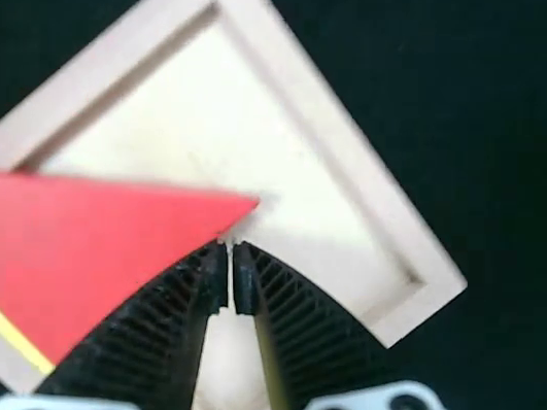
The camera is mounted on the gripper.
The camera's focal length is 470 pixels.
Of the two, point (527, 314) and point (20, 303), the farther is point (527, 314).
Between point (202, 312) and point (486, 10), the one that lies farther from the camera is point (486, 10).
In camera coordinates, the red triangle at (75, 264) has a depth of 0.124 meters.
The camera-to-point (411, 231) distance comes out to 0.143 meters.
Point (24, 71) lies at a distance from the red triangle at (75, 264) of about 0.053 meters.
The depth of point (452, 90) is 0.143 meters.
